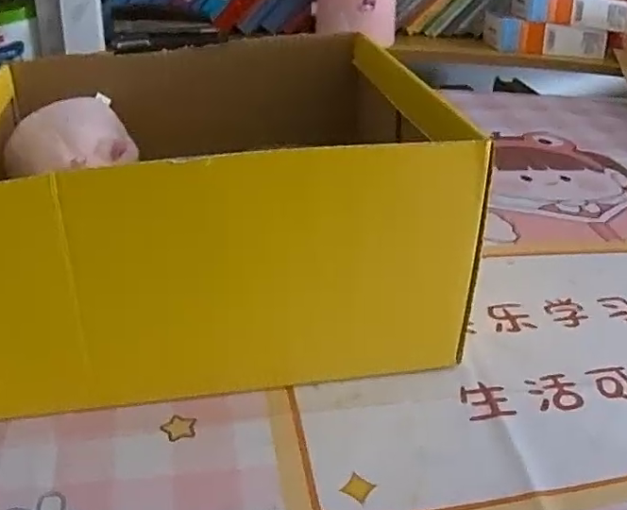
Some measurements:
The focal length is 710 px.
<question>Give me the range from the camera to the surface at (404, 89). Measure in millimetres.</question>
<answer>363 millimetres</answer>
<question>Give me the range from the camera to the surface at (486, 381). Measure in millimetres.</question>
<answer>325 millimetres</answer>
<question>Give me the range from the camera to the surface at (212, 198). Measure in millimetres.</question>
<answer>261 millimetres</answer>
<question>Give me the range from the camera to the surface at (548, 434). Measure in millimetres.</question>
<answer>293 millimetres</answer>
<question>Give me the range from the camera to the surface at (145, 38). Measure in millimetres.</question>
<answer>725 millimetres</answer>
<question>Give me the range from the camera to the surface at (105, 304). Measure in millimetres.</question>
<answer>274 millimetres</answer>
